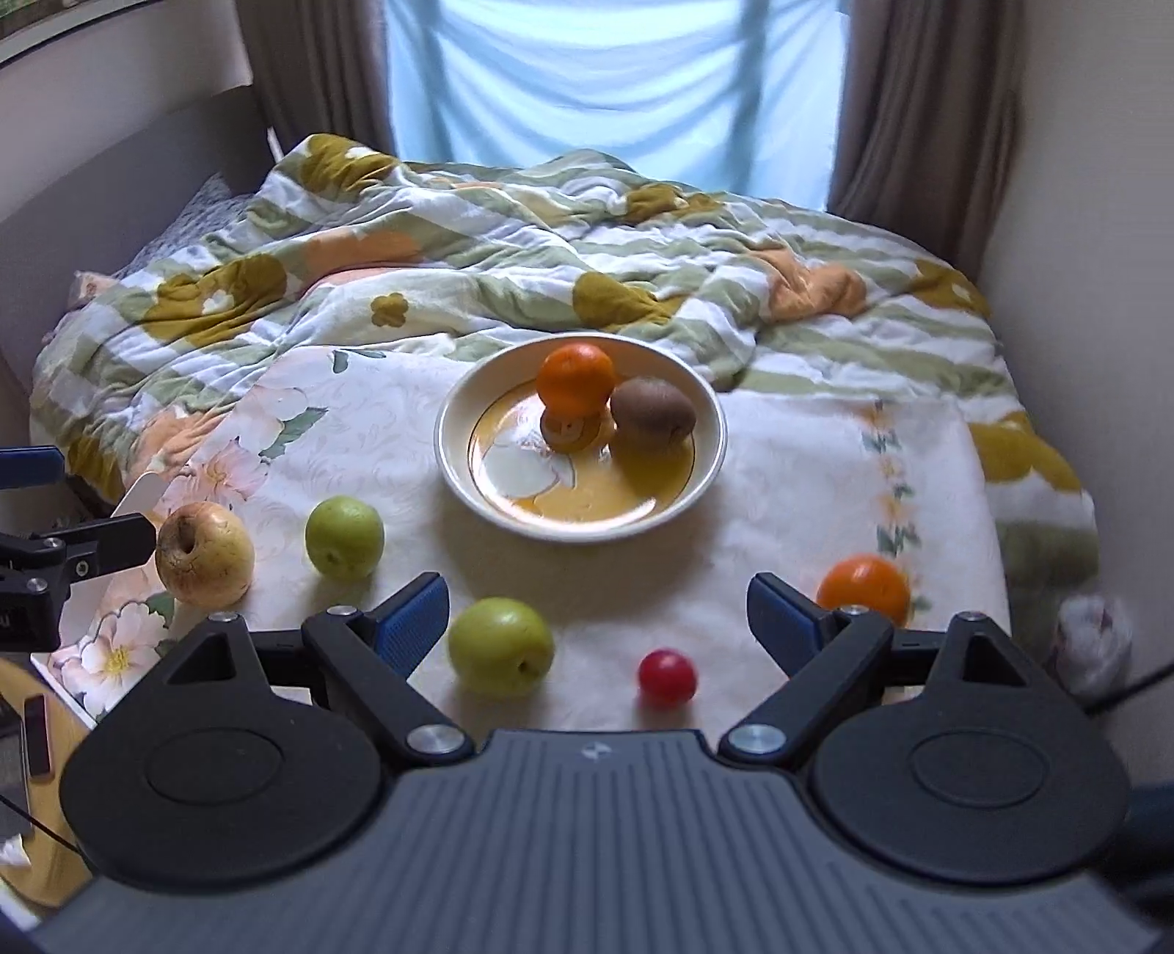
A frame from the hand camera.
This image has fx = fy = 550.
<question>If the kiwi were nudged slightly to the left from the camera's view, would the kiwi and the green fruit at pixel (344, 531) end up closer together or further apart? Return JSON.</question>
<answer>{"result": "closer together"}</answer>
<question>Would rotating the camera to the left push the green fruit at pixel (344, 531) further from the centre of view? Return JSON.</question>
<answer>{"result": "no"}</answer>
